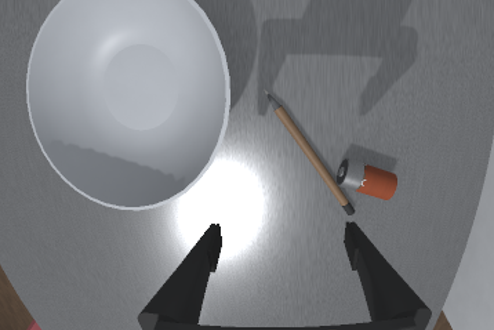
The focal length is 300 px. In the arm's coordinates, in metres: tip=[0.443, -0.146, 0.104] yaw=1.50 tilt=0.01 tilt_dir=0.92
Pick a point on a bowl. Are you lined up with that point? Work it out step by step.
Bowl: pixel (129, 90)
Going straight down, the gripper lands at: (281, 172)
Gap right in the picture ≈ -0.135 m
Gap up in the picture ≈ 0.082 m
Picture right, in the arm's axes = (cos(yaw), sin(yaw)) = (cos(1.50), sin(1.50)) = (0.071, 0.997)
Picture up, in the arm's axes = (-sin(yaw), cos(yaw)) = (-0.997, 0.071)
Move = gap right × picture right + gap up × picture up = -0.135 × (0.071, 0.997) + 0.082 × (-0.997, 0.071) = (-0.091, -0.129) m
Target = tip + move = (0.443, -0.146) + (-0.091, -0.129) = (0.352, -0.275) m
Distance to move = √((-0.091)² + (-0.129)²) = 0.158 m
Lined up (within 0.02 m)? 0.158 ≥ 0.02, so no
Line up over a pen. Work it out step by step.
Pen: pixel (311, 153)
Going straight down, the gripper lands at: (281, 172)
Gap right in the picture ≈ 0.026 m
Gap up in the picture ≈ 0.020 m
Picture right, in the arm's axes = (cos(yaw), sin(yaw)) = (cos(1.50), sin(1.50)) = (0.071, 0.997)
Picture up, in the arm's axes = (-sin(yaw), cos(yaw)) = (-0.997, 0.071)
Move = gap right × picture right + gap up × picture up = 0.026 × (0.071, 0.997) + 0.020 × (-0.997, 0.071) = (-0.018, 0.027) m
Target = tip + move = (0.443, -0.146) + (-0.018, 0.027) = (0.425, -0.119) m
Distance to move = √((-0.018)² + 0.027²) = 0.032 m
Lined up already (within 0.02 m)? 0.032 ≥ 0.02, so no
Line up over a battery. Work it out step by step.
Battery: pixel (366, 180)
Going straight down, the gripper lands at: (281, 172)
Gap right in the picture ≈ 0.072 m
Gap up in the picture ≈ 0.002 m
Picture right, in the arm's axes = (cos(yaw), sin(yaw)) = (cos(1.50), sin(1.50)) = (0.071, 0.997)
Picture up, in the arm's axes = (-sin(yaw), cos(yaw)) = (-0.997, 0.071)
Move = gap right × picture right + gap up × picture up = 0.072 × (0.071, 0.997) + 0.002 × (-0.997, 0.071) = (0.003, 0.072) m
Target = tip + move = (0.443, -0.146) + (0.003, 0.072) = (0.446, -0.074) m
Distance to move = √(0.003² + 0.072²) = 0.072 m
Lined up already (within 0.02 m)? 0.072 ≥ 0.02, so no
